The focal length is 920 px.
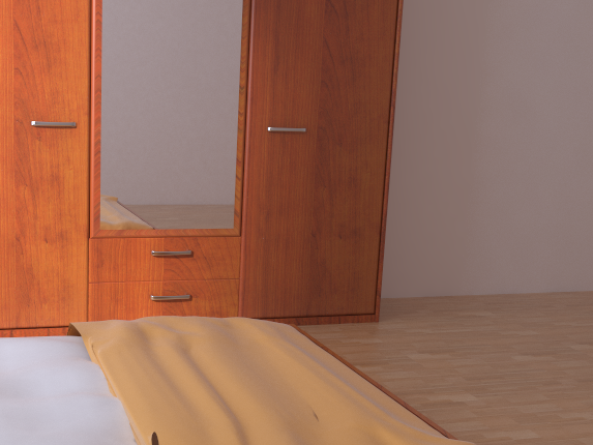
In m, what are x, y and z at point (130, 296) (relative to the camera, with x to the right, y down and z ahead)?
(-0.72, 0.32, 3.96)

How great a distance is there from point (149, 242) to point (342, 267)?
0.93 m

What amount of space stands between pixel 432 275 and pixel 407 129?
2.65ft

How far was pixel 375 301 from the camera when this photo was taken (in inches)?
174

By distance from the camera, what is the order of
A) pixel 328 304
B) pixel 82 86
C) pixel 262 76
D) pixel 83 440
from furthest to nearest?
pixel 328 304 > pixel 262 76 > pixel 82 86 > pixel 83 440

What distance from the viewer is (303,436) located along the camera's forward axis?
2044 mm

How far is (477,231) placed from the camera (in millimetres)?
5101

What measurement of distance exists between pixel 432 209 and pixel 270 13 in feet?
5.01

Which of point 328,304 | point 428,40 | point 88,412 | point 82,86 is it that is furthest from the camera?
point 428,40

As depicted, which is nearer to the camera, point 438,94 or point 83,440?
point 83,440

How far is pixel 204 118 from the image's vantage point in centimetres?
396

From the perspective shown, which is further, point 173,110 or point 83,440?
point 173,110

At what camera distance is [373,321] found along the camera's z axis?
4.42m

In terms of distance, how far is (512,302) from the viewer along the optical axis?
5.02 meters

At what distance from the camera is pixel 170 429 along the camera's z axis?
1.99 metres

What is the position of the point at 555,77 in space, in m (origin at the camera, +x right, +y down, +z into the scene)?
(1.39, -0.78, 5.12)

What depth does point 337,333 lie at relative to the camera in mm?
4180

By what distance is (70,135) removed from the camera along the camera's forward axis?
12.3ft

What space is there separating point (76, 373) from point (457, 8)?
10.5 feet

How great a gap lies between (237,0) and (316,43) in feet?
1.33

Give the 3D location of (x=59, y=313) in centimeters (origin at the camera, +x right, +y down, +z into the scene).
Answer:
(-101, 39, 385)

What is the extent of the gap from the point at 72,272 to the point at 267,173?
96cm

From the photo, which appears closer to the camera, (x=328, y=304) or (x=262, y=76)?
(x=262, y=76)
